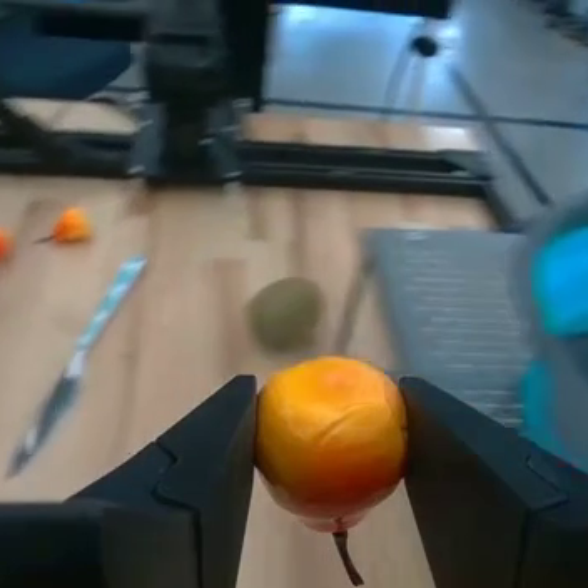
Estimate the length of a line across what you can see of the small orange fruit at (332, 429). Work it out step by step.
Actual span ≈ 3.1 cm
Endpoints: (299, 517), (359, 361)
Span in pixels = √((359 − 299)² + (517 − 361)²) = 167 px
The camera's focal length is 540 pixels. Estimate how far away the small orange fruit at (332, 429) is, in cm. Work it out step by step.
Distance from the camera = focal length × actual span ÷ span in pixels = 540 × 3.1 ÷ 167 = 10.0 cm
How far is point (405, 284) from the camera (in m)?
0.31
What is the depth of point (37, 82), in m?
1.32
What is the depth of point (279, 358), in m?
0.46
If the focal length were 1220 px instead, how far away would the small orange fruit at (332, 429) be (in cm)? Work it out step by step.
Distance from the camera = focal length × actual span ÷ span in pixels = 1220 × 3.1 ÷ 167 = 22.6 cm
